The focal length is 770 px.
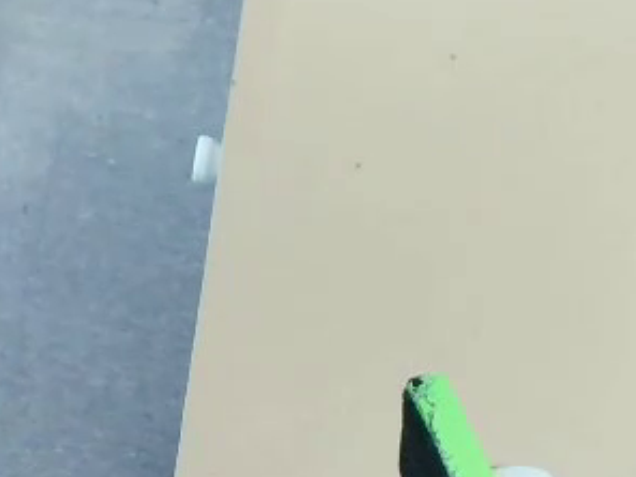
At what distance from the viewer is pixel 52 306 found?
129.3 cm

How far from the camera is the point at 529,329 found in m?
0.423

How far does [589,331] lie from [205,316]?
0.719 feet

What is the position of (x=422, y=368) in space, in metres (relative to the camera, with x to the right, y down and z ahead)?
(0.056, 0.069, 0.406)

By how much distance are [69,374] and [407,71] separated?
39.19 inches

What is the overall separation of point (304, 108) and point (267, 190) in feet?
0.181

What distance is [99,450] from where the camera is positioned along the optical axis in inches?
48.69

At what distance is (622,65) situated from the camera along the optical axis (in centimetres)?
49.1

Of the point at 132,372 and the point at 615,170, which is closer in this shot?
the point at 615,170

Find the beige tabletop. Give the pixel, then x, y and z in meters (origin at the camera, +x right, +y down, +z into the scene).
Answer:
[548,194], at (0.139, -0.026, 0.451)

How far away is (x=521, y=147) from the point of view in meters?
0.457

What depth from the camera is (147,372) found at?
1287 millimetres

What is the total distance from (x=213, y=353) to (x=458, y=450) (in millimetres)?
286

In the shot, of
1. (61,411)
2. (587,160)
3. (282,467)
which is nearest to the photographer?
(282,467)

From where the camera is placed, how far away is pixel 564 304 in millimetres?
432

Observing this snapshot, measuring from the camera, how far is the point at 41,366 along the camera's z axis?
4.138ft

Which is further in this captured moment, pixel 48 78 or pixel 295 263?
pixel 48 78

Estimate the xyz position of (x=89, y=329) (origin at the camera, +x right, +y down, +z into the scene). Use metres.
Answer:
(-0.394, 0.159, 1.292)
